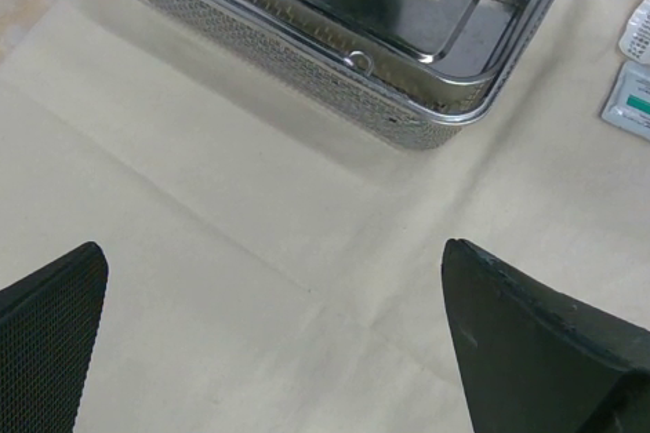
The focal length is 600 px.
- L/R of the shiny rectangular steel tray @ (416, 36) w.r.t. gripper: right
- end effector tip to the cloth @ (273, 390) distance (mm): 213
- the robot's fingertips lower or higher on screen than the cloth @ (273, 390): higher
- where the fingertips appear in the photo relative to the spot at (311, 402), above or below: above
